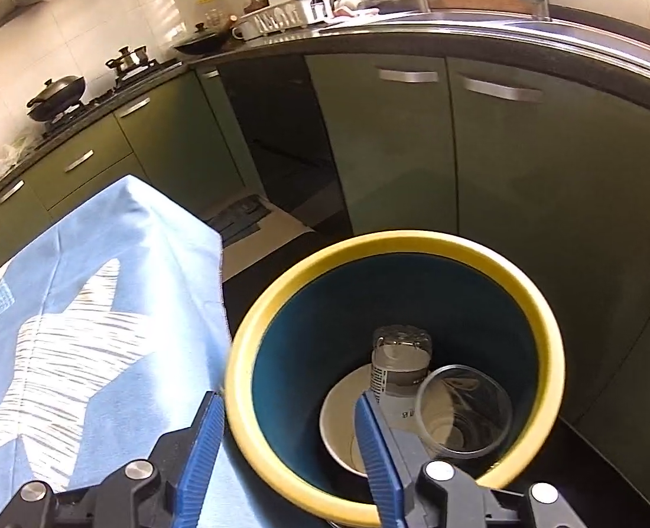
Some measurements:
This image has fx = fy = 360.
Q1. Hey, which is nearer the camera, the spot at (451, 75) or the spot at (109, 112)? Use a full sentence.
A1. Comparing the spot at (451, 75) with the spot at (109, 112), the nearer to the camera is the spot at (451, 75).

Q2. Guess how far the spot at (201, 524) is from the lens. Use a full sentence.
A2. Relative to the camera, the spot at (201, 524) sits at a depth of 12.5 cm.

Q3. closer to camera: the spot at (310, 32) or the spot at (72, 173)? Use a full sentence.
A3. Between the spot at (310, 32) and the spot at (72, 173), the lens is nearest to the spot at (310, 32).

Q4. Let me know the depth of the spot at (238, 38). Use a full sentence.
A4. Measured from the camera, the spot at (238, 38) is 135.8 cm away.

Q5. The spot at (10, 234) is how far from the camera? Use a full sentence.
A5. The spot at (10, 234) sits 114.1 cm from the camera.

Q6. how far is the spot at (451, 75) from the spot at (72, 173) in real life
Use a full sentence.
A6. Going straight from the spot at (72, 173) to the spot at (451, 75) covers 146.0 cm.

